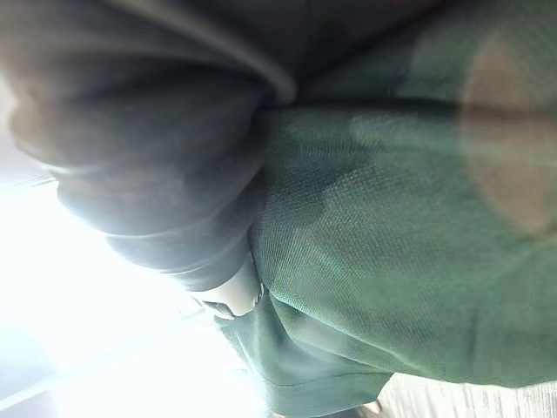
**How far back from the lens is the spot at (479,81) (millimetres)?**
97 mm

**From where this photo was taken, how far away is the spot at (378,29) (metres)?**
0.067 m

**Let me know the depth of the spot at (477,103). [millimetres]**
99 mm

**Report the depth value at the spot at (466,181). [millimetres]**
106 mm

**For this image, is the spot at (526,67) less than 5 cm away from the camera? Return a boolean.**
false

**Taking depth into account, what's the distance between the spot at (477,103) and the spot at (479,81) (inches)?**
0.3 in

